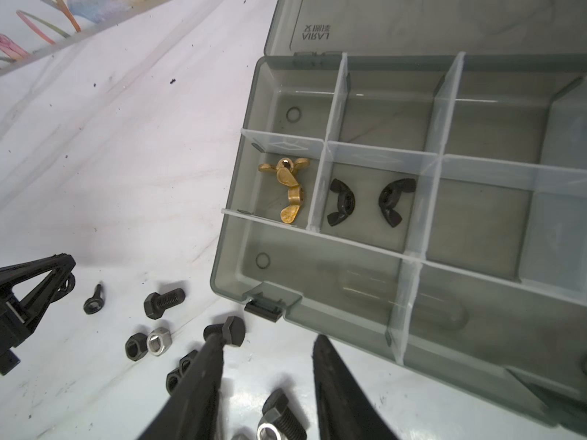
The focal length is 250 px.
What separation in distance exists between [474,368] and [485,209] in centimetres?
10.9

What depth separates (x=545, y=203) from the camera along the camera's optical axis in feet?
0.603

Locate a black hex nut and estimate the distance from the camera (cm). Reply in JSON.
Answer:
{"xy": [135, 346], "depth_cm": 27.2}

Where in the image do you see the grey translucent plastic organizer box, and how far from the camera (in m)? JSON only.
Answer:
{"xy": [226, 247], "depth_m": 0.218}

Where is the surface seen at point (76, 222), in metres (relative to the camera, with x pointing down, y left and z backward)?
(0.004, 0.308, -0.317)

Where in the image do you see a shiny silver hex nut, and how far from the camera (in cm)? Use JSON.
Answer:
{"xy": [159, 341], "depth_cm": 27.0}

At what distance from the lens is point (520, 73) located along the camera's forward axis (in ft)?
0.587

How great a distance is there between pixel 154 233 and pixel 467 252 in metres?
0.311

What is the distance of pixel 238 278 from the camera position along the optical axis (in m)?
0.247

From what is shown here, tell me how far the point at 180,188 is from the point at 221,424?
0.238 m

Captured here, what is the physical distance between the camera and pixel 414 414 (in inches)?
8.26

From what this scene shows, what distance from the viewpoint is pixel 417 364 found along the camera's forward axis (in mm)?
173

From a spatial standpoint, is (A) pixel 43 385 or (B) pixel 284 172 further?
(A) pixel 43 385

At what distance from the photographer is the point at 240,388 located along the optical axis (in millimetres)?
246

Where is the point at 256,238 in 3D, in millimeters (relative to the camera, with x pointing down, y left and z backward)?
(18, 39, -250)

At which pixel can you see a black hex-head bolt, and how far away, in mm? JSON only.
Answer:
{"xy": [164, 302], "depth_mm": 256}

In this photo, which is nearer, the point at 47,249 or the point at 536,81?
the point at 536,81

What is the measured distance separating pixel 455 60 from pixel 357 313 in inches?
7.45

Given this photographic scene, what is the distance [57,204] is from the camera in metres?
0.329

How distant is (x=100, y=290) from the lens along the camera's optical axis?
0.298 meters

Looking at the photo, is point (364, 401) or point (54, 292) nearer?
point (364, 401)
